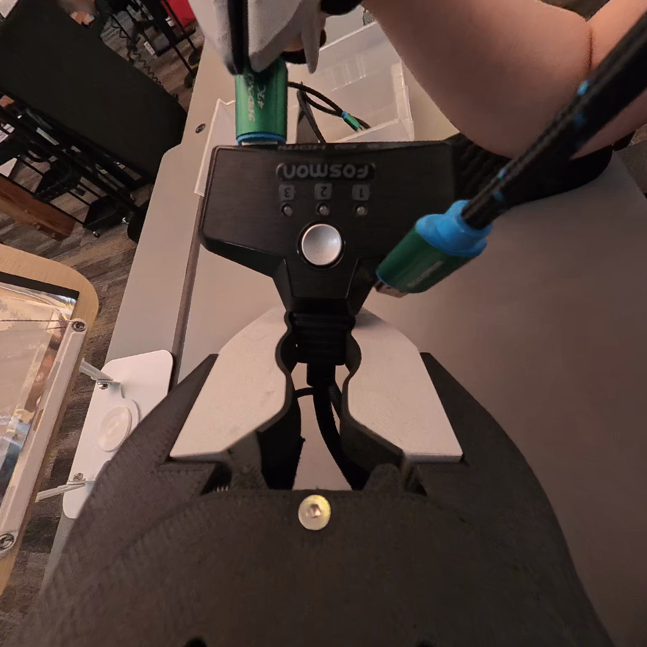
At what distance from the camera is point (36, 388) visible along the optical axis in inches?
10.51

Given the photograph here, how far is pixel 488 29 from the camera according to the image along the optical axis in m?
0.19

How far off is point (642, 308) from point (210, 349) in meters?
0.48

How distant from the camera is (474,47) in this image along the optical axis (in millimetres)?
200

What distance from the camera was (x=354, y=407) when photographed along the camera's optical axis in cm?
7.5

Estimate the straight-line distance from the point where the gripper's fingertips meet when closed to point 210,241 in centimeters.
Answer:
6.3

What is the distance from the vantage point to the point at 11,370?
259mm

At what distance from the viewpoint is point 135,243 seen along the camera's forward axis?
77.01 inches

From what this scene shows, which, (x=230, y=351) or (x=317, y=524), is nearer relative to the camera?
(x=317, y=524)

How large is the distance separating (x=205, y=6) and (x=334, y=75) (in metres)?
0.44

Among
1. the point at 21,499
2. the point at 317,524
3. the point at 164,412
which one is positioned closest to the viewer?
the point at 317,524

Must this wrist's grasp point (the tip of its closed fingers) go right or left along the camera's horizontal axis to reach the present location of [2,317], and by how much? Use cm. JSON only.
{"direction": "left", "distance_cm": 31.3}

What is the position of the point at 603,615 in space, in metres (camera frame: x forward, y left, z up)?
(0.187, -0.193, -0.201)

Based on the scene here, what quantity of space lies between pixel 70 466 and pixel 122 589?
2.01 metres

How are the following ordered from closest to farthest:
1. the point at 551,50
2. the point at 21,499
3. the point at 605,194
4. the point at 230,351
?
the point at 230,351, the point at 551,50, the point at 21,499, the point at 605,194

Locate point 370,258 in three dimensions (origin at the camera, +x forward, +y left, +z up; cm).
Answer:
(9.7, -1.7, 2.3)

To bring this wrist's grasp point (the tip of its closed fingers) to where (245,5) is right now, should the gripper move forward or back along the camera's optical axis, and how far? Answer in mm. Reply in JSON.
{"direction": "back", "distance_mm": 61}

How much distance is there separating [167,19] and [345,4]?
15.316ft

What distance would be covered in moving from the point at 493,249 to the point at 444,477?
0.32 m

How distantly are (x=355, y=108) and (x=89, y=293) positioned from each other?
0.48 metres

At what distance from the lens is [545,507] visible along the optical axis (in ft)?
0.18

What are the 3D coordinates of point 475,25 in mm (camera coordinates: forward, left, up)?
(192, -107, 211)

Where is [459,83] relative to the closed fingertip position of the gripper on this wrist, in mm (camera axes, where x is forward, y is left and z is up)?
(75, -110, 185)

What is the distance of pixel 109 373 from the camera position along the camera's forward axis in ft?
1.50

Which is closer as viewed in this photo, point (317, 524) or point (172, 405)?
point (317, 524)

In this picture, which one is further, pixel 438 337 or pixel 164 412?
pixel 438 337

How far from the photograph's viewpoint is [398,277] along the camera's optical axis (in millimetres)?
81
